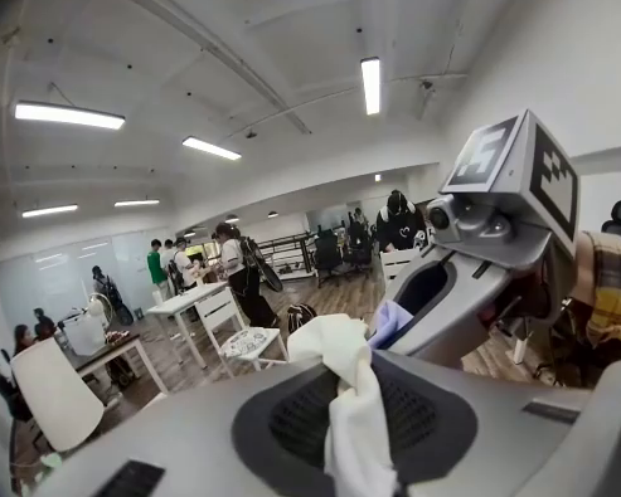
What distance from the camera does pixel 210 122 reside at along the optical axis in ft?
9.749

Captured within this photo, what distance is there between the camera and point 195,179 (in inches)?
188.65

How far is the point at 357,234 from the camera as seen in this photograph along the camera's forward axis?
15.031ft

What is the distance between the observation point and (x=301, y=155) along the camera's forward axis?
4014 millimetres

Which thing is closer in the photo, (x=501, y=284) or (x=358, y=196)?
(x=501, y=284)

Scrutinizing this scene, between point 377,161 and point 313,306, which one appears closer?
point 313,306

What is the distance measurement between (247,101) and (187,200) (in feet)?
11.601

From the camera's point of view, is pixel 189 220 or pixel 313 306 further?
pixel 189 220

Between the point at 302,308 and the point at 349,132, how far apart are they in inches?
143.67

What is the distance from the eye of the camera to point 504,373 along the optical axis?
2.295 feet

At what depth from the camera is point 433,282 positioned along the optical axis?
13.7 centimetres

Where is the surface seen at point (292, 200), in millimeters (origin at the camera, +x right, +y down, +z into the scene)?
(-501, -1319, 5203)

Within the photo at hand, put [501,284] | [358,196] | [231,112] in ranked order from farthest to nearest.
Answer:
[358,196], [231,112], [501,284]

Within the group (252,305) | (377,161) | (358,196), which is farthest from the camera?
(358,196)

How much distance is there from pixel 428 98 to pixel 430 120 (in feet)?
3.505

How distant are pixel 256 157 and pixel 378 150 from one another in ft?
9.060

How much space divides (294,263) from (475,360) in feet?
14.535

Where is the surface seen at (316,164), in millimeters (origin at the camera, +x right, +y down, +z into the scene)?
(97, -1846, 3981)

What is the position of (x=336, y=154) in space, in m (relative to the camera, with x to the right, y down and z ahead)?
(0.512, -2.036, 3.819)

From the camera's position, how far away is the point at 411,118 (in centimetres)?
322.3

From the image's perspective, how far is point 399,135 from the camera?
11.071 feet

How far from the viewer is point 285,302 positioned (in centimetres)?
316.8

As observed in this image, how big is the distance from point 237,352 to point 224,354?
0.407 feet
